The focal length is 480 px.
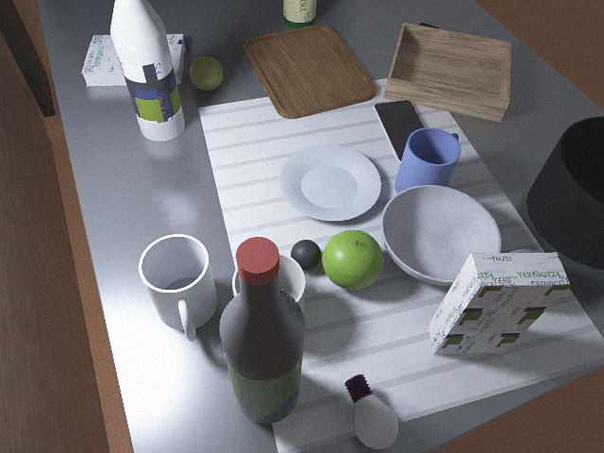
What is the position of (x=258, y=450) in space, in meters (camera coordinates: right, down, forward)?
(-0.049, 0.250, 0.537)

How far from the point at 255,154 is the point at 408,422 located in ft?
1.546

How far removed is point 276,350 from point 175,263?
275 mm

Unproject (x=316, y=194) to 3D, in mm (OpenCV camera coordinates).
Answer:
(23, -50, 753)

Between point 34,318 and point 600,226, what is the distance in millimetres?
931

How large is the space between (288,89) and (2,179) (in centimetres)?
60.3

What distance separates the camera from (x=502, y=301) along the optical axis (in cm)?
49.7

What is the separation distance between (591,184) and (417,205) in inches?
12.07

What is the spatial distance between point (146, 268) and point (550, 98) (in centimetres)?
79.8

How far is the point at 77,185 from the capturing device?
0.752 metres

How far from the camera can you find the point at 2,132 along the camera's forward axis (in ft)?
3.530

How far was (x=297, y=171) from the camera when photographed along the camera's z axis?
0.773 m

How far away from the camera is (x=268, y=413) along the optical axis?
0.519 meters

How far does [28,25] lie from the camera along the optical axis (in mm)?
2069

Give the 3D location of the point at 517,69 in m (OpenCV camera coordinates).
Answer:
(0.432, -0.315, 0.970)

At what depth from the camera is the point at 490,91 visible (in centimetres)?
92.1

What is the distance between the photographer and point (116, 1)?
25.39 inches

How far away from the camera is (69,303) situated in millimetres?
1170
